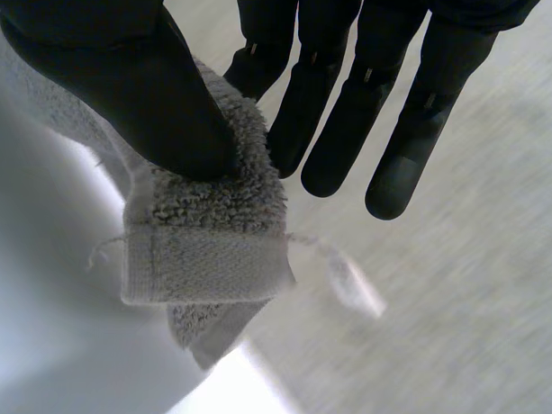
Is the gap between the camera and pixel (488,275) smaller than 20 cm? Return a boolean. false
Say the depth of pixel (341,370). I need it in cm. 54.4 cm
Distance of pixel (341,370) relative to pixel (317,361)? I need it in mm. 39 mm
